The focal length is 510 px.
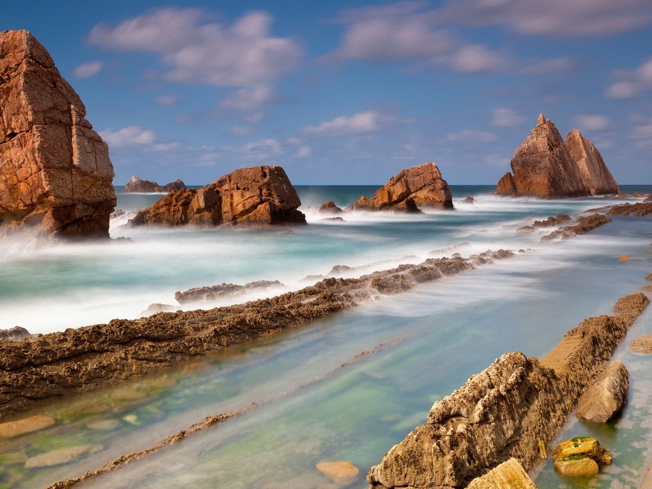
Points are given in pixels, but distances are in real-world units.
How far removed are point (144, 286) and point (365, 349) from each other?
565 centimetres

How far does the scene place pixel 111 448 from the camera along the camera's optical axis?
319 centimetres

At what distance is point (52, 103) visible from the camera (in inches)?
499

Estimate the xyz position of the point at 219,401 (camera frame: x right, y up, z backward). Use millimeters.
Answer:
(-827, -1220, -3917)

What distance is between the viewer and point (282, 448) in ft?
10.5

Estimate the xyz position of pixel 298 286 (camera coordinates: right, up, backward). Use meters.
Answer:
(-0.47, -0.72, -8.58)

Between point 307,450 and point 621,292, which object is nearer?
point 307,450

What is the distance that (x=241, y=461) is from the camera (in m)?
3.06

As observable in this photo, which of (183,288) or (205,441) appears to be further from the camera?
(183,288)

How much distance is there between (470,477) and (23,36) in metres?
14.5

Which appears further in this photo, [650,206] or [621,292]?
[650,206]

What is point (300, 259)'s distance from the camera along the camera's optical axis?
13.5 metres

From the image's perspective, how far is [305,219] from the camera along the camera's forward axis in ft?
80.0

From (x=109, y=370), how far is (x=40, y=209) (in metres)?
10.7

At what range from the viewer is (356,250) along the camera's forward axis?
15.5 metres

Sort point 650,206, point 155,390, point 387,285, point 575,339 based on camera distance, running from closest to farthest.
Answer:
1. point 155,390
2. point 575,339
3. point 387,285
4. point 650,206

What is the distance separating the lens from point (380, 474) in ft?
8.42

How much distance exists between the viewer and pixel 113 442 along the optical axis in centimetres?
326

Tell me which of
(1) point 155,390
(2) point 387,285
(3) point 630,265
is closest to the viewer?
(1) point 155,390

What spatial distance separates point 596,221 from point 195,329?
66.4 ft

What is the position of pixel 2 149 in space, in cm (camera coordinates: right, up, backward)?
(-829, 243, -1264)

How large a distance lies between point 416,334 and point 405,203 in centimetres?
2640

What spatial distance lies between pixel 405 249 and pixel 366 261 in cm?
284
